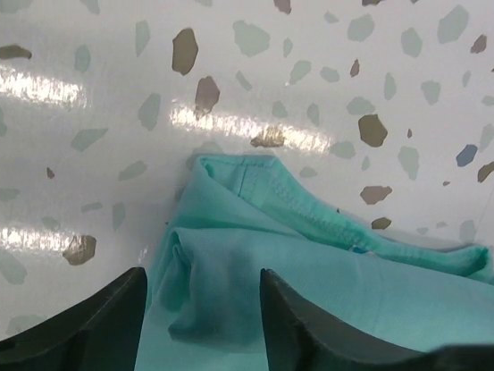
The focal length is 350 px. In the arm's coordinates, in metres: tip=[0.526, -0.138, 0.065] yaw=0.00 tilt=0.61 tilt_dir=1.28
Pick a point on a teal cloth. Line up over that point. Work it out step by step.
Teal cloth: at (246, 219)
Where the gripper would land: (201, 274)
Gap right in the picture ≈ 0.026 m
Gap up in the picture ≈ 0.016 m
Picture right, in the arm's axes = (cos(yaw), sin(yaw)) = (cos(0.00), sin(0.00)) = (1.000, 0.000)
Picture up, in the arm's axes = (-sin(yaw), cos(yaw)) = (0.000, 1.000)
Move = gap right × picture right + gap up × picture up = 0.026 × (1.000, 0.000) + 0.016 × (0.000, 1.000) = (0.026, 0.016) m
New position = tip + move = (0.526, -0.138) + (0.026, 0.016) = (0.552, -0.122) m
Length of the move = √(0.026² + 0.016²) = 0.031 m
Already lined up (within 0.02 m)? 0.031 ≥ 0.02, so no
